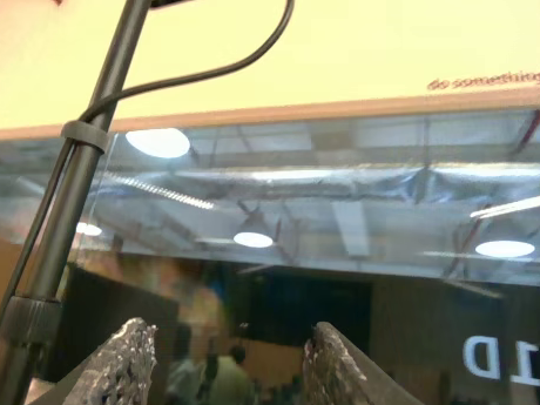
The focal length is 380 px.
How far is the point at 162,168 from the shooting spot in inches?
79.75

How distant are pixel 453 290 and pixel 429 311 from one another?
7.7cm

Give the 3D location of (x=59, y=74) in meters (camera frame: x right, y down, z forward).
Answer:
(-0.911, -0.554, 1.553)

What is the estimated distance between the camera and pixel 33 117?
148.5cm

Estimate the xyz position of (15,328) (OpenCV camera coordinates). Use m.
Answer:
(-0.145, 0.072, 0.203)

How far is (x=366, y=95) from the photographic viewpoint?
1.049 m

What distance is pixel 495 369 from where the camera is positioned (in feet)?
2.801

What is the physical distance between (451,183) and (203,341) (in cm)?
123.6

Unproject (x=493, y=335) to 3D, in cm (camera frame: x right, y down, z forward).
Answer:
(48.5, 29.0, 88.1)

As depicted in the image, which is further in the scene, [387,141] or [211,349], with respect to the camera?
[387,141]

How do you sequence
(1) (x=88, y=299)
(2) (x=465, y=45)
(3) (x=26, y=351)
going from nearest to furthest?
(3) (x=26, y=351) → (2) (x=465, y=45) → (1) (x=88, y=299)

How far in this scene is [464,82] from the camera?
98.4 cm

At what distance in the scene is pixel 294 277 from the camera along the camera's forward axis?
108.0 cm

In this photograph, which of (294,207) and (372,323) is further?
(294,207)

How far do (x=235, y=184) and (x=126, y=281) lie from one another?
2.674 feet

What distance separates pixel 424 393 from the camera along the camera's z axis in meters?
0.872

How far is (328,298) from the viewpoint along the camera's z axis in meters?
1.027

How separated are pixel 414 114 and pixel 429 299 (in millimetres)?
478

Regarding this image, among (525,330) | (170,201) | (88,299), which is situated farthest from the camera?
(170,201)

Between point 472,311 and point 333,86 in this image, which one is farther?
point 333,86

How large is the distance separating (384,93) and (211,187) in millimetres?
1114

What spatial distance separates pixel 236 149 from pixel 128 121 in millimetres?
603

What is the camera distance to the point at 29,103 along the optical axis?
1.535 meters
